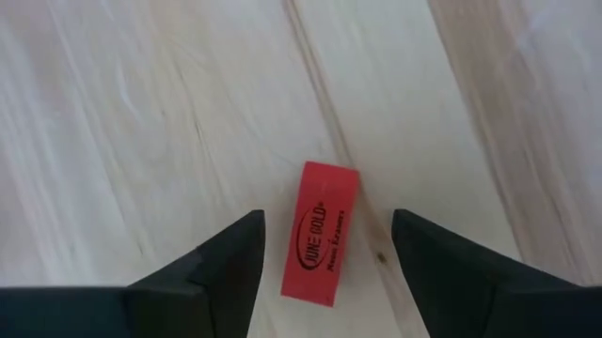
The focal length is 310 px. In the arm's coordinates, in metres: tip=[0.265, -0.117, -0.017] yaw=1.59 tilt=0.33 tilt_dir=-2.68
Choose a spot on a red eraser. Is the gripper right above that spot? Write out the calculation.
Red eraser: pixel (320, 233)
Where the gripper would land: (331, 224)
Offset right in the picture ≈ -0.003 m
Offset up in the picture ≈ -0.001 m
Picture right, in the arm's axes = (cos(yaw), sin(yaw)) = (cos(1.59), sin(1.59)) = (-0.019, 1.000)
Picture up, in the arm's axes = (-sin(yaw), cos(yaw)) = (-1.000, -0.019)
Move = offset right × picture right + offset up × picture up = -0.003 × (-0.019, 1.000) + (-0.001) × (-1.000, -0.019) = (0.001, -0.003) m
Goal = tip + move = (0.265, -0.117) + (0.001, -0.003) = (0.266, -0.120) m
Distance to move = √(0.001² + (-0.003)²) = 0.003 m
Lined up (within 0.02 m)? 0.003 < 0.02, so yes
